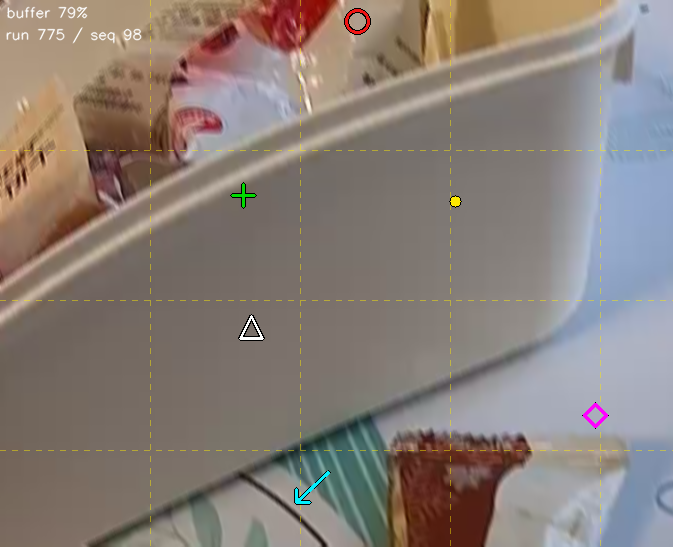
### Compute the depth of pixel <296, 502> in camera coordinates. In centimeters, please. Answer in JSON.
{"answer_cm": 14.7}

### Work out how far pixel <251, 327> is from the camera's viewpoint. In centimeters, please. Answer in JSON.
{"answer_cm": 11.2}

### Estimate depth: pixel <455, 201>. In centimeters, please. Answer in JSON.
{"answer_cm": 10.3}

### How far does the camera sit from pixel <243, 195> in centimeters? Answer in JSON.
{"answer_cm": 9.0}

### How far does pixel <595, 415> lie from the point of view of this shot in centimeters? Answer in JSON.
{"answer_cm": 13.5}

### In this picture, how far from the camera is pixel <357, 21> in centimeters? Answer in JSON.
{"answer_cm": 14.8}

